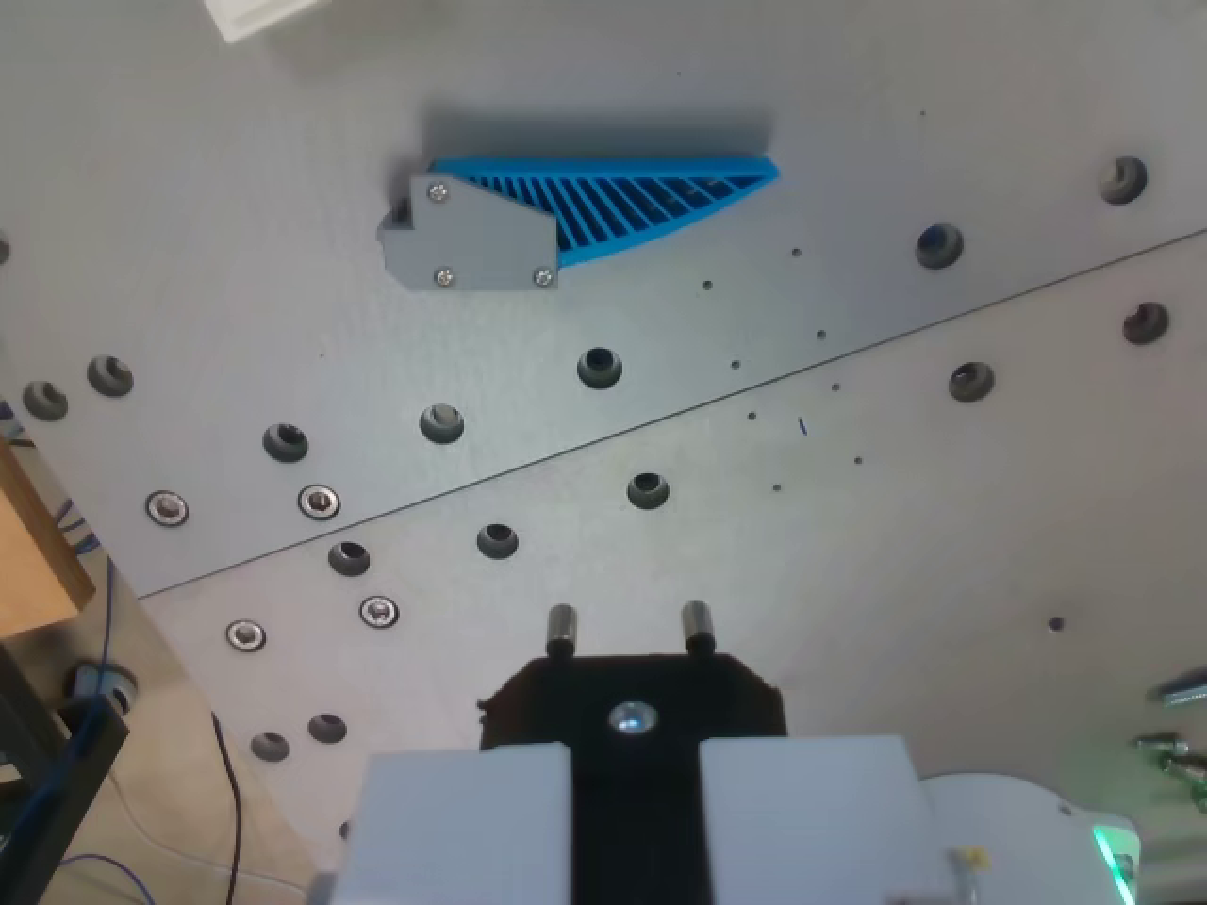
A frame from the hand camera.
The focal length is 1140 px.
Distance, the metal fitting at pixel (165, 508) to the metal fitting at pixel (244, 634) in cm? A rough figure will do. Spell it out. seven centimetres
